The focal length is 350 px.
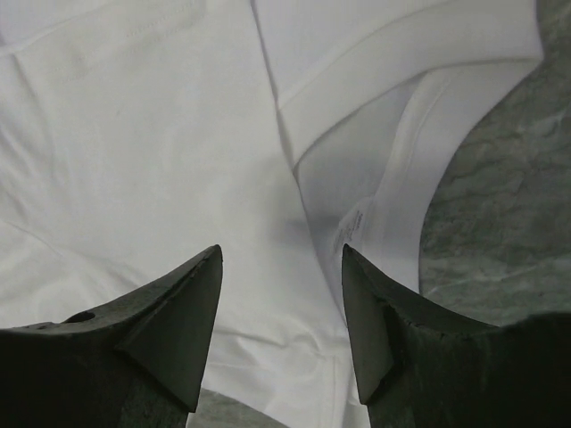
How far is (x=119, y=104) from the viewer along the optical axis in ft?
0.57

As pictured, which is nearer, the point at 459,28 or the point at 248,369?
the point at 459,28

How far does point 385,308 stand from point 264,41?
0.12 meters

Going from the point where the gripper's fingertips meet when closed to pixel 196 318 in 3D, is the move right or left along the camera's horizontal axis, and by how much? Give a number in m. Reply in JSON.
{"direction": "left", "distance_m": 0.025}

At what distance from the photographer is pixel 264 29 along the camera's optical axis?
0.15m

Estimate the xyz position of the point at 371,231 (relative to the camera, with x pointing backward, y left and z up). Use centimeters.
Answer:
(-17.3, -3.9, -0.9)

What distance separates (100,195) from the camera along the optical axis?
197mm

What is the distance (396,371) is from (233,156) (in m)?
0.13

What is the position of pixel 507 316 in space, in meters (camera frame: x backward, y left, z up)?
(-0.176, -0.109, -0.053)

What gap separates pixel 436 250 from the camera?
0.559ft

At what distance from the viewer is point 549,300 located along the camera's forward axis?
0.553 ft

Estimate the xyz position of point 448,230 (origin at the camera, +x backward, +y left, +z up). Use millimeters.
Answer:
(-166, -74, -9)

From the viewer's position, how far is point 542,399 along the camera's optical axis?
0.03 m

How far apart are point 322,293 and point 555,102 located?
136 mm

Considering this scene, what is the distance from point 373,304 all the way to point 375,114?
0.311 feet

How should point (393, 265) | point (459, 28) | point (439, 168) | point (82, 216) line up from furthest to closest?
point (82, 216)
point (393, 265)
point (439, 168)
point (459, 28)

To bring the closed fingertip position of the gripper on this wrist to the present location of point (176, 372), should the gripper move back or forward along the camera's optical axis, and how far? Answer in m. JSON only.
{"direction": "back", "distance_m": 0.058}

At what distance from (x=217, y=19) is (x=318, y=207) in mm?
97

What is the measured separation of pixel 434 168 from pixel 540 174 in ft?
0.14

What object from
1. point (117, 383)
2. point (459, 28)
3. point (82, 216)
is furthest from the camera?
point (82, 216)

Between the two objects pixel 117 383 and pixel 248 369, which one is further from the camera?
pixel 248 369

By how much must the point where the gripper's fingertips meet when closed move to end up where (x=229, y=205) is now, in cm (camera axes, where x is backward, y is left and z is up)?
(-3.4, 2.8, 2.2)

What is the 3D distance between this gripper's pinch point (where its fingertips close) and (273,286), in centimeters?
5.3

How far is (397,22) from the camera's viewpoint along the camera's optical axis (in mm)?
139

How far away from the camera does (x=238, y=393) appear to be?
9.17 inches

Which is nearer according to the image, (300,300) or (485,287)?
(485,287)

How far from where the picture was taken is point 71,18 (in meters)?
0.16
